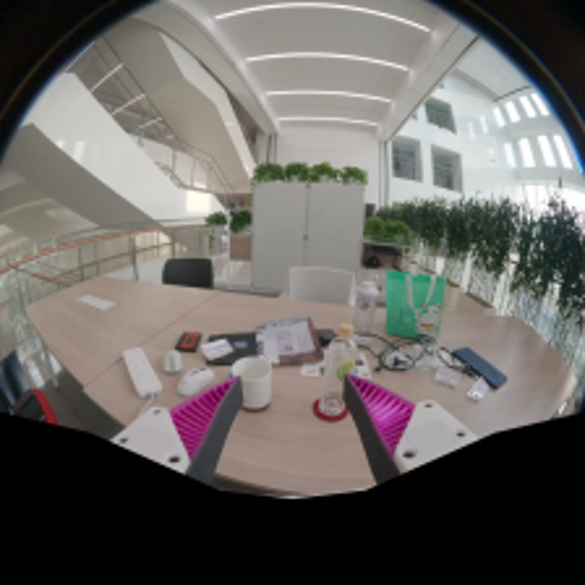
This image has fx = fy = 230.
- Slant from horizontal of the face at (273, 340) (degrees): 9°
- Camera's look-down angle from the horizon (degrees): 18°
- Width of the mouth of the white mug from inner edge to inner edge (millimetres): 76 mm
